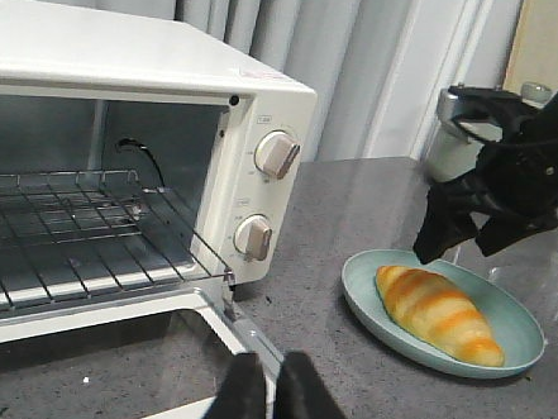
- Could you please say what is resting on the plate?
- A golden-brown, bread-like item with ridges is resting on the plate.
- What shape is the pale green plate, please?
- The pale green plate is round.
- Tell me the distance from the viewpoint to the spot at (552, 25). A rough figure will do.
- ~117 cm.
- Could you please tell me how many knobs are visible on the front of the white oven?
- There are two knobs visible on the front of the white oven.
- Need the closer of the spot at (203, 9) and the spot at (399, 332) to the camera.
- The spot at (399, 332).
- Depth to the spot at (482, 50), please. A rough figure will do.
- ~110 cm.
